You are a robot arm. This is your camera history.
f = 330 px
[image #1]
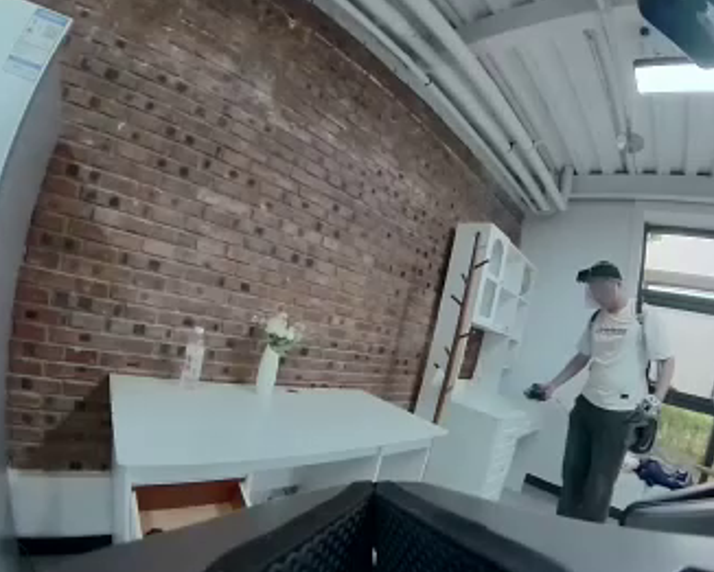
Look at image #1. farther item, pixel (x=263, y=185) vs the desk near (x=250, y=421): Pixel (x=263, y=185)
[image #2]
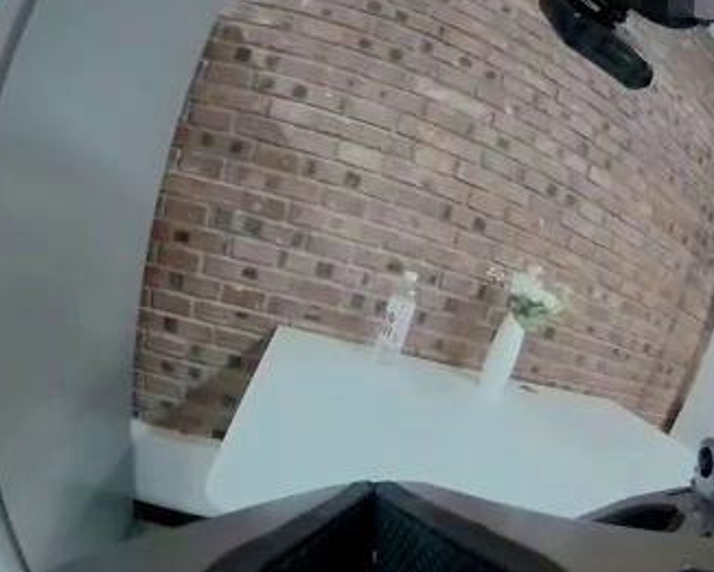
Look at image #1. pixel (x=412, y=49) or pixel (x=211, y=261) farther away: Pixel (x=412, y=49)
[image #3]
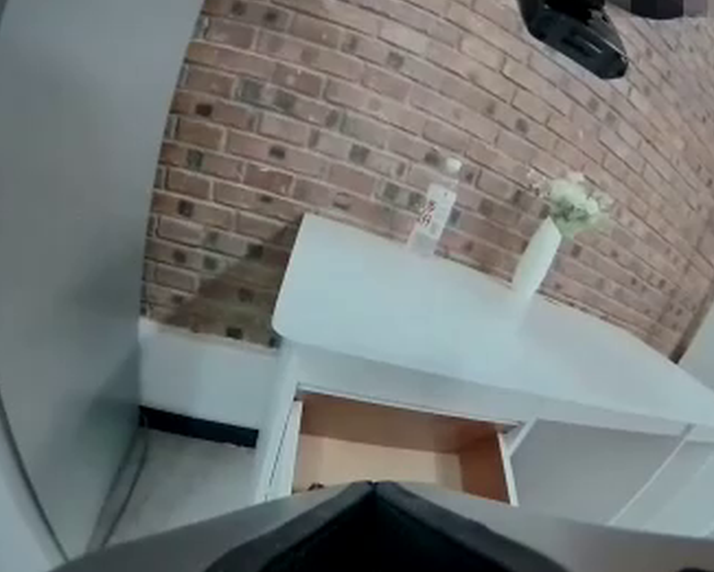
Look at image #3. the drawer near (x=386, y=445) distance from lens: 0.44 m
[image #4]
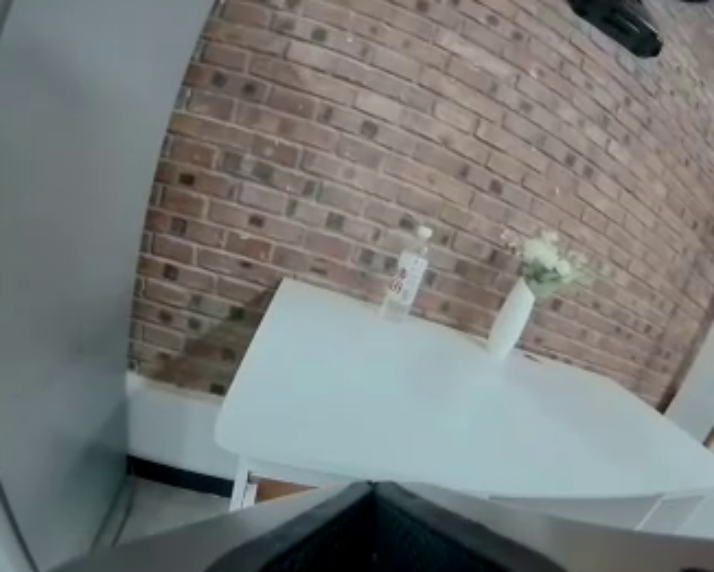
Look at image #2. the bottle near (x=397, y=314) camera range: 0.74 m
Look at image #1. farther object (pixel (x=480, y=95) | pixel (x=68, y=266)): Pixel (x=480, y=95)
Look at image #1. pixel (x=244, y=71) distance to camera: 1.20 m
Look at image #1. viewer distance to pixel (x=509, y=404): 2.04 m
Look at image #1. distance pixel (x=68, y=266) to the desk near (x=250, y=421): 0.77 m
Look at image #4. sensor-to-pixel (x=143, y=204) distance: 0.64 m
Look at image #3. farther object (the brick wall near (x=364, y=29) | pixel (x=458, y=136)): Pixel (x=458, y=136)
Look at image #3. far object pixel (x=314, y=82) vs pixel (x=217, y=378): Pixel (x=217, y=378)
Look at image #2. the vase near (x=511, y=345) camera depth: 0.76 m
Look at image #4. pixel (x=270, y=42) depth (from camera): 0.67 m
